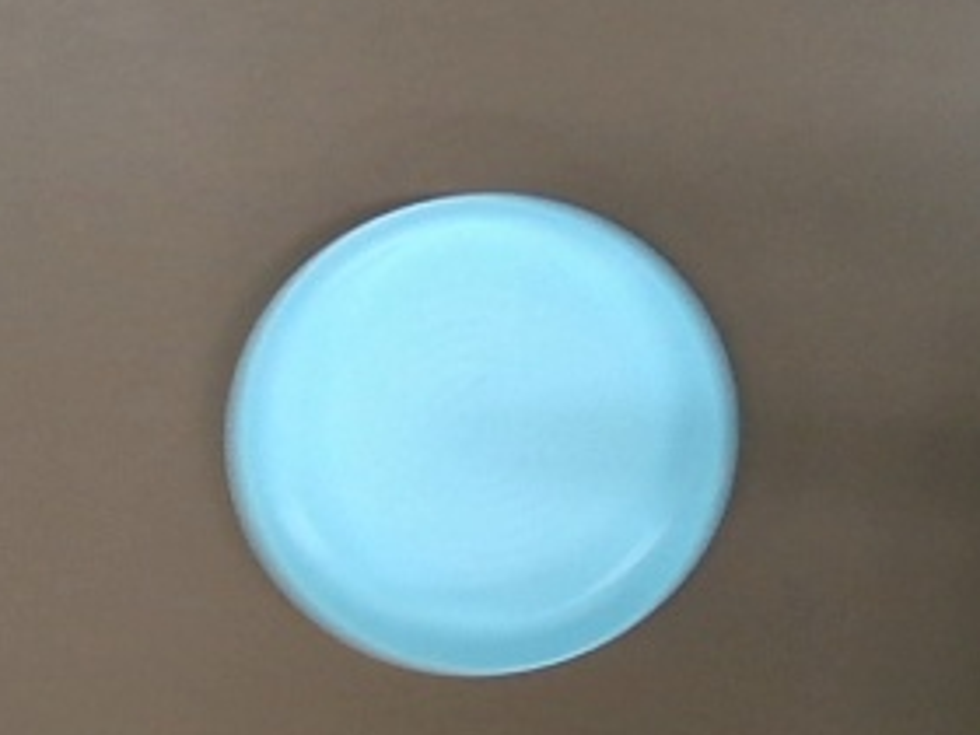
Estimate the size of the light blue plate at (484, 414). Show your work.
Real size ≈ 18.9 cm
Opposite edges: (229, 435), (736, 435)
Size in the image = 736 - 229 = 507 px
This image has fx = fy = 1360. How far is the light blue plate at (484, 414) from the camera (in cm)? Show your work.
Depth = focal length · real size / size in the image = 1360 · 18.9 / 507 = 50.7 cm
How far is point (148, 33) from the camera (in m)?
0.503
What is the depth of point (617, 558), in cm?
52.5
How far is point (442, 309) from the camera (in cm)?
51.1
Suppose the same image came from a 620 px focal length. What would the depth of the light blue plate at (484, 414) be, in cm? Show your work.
Depth = focal length · real size / size in the image = 620 · 18.9 / 507 = 23.1 cm
